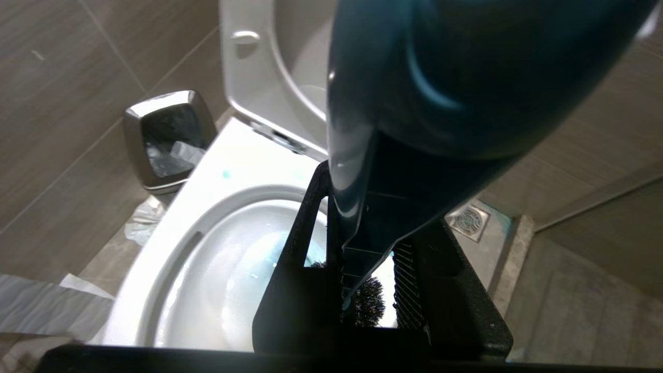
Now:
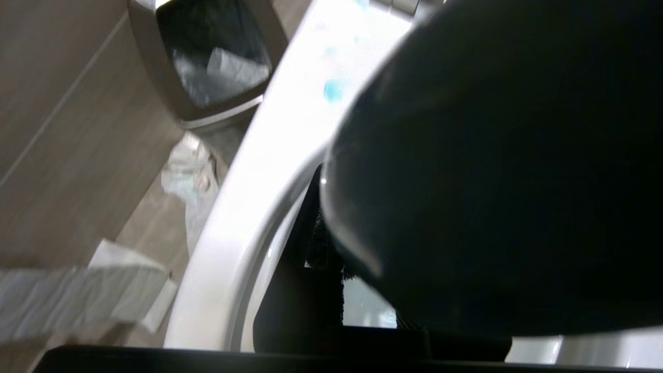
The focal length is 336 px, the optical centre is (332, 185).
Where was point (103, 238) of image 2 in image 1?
[69, 272]
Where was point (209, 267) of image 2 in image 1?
[147, 261]
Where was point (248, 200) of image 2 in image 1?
[174, 227]
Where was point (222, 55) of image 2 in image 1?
[182, 145]
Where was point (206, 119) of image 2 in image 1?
[162, 186]
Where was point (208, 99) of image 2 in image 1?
[166, 173]
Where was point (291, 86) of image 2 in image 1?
[206, 171]
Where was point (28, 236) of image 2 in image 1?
[17, 262]
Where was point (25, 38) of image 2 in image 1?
[56, 132]
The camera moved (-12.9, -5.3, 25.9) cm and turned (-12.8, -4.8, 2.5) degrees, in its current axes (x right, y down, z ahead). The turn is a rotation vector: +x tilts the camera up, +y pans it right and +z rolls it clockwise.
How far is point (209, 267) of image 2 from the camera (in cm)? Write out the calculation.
In image 1: (147, 261)
Lens distortion: small
Corrected for the turn = (147, 261) rotated by (12.8, 4.8, -2.5) degrees = (188, 190)
Shift in y = 190 − 267 = -77 px
Pixels from centre = 190 − 185 = 5 px
Depth = (focal length × move down − pixels from centre × move ahead) / shift = (336 × (-5.3) − 5 × 25.9) / (-77) = (-1780.8 − 129.5) / (-77) = -1910.3 / (-77) = 24.8 cm
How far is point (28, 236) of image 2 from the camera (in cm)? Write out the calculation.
In image 1: (17, 262)
Lens distortion: small
Corrected for the turn = (17, 262) rotated by (12.8, 4.8, -2.5) degrees = (75, 195)
Shift in x = 75 − 28 = 47 px
Pixels from centre = 75 − 332 = -257 px
Depth = (focal length × move right − pixels from centre × move ahead) / shift = (336 × (-12.9) − (-257) × 25.9) / 47 = (-4334.4 − (-6656.3)) / 47 = 2321.9 / 47 = 49.4 cm
